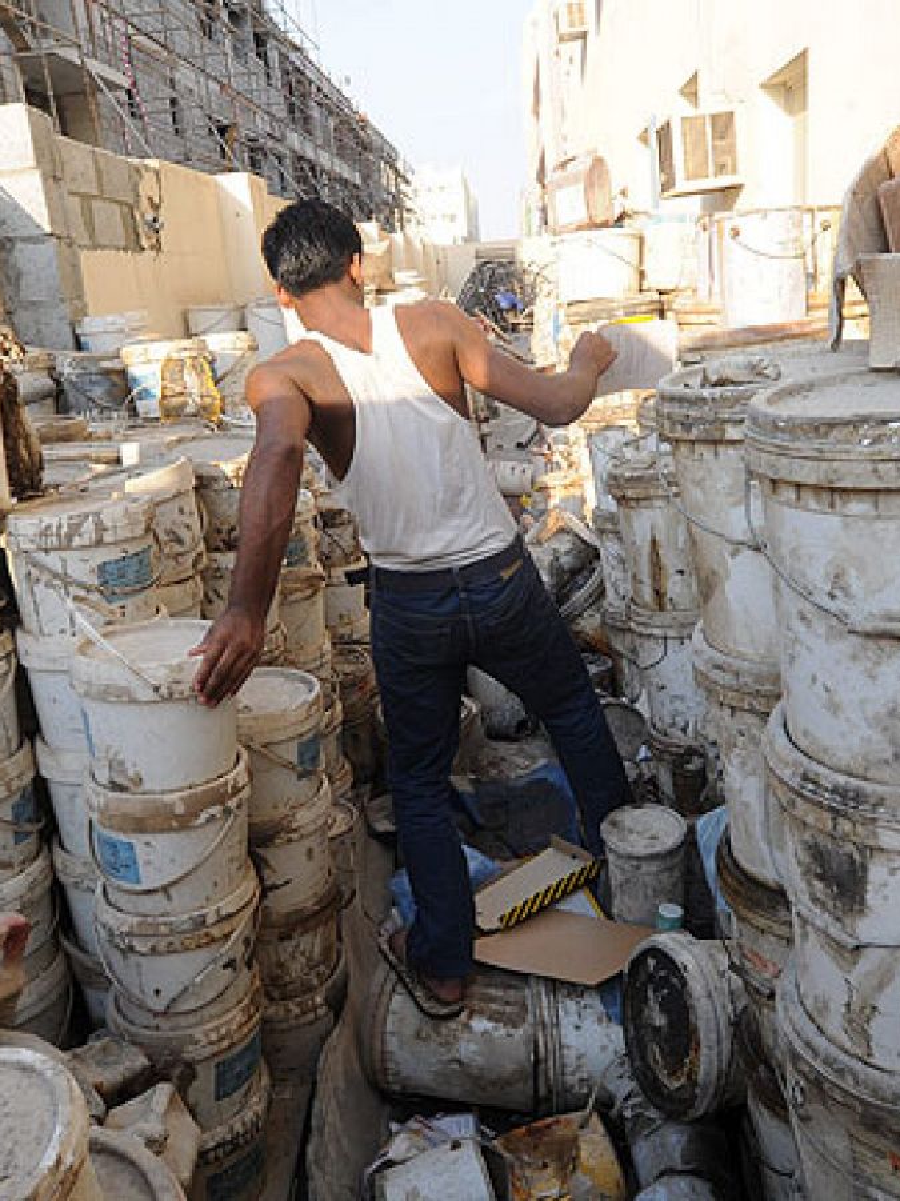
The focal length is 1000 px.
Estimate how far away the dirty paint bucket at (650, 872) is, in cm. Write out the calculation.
Opposite edges: (645, 803), (645, 927)
Actual span ≈ 40.2 cm
Apparent span = 927 - 803 = 124 px
Depth = focal length * actual span / apparent span = 1000 * 40.2 / 124 = 324.2 cm
